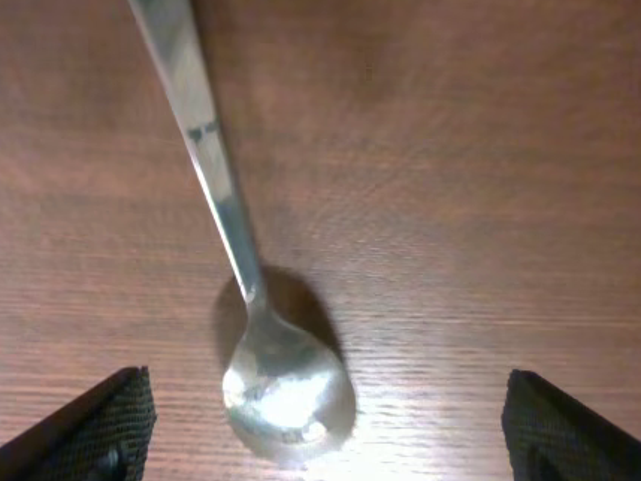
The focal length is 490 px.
**Left/right offset of the slim metal handle with respect to the end effector?**
4.7cm left

**If the hand keeps moving straight where it points, how far until the fingertips are level with the spoon?**
4.5cm

**How far should you strafe to line up with the spoon?**
1.2cm left

**In the hand cam, gripper up or down to aim squarely at the slim metal handle?**
Up

**Find the distance between the slim metal handle and the camera.**
14.6cm

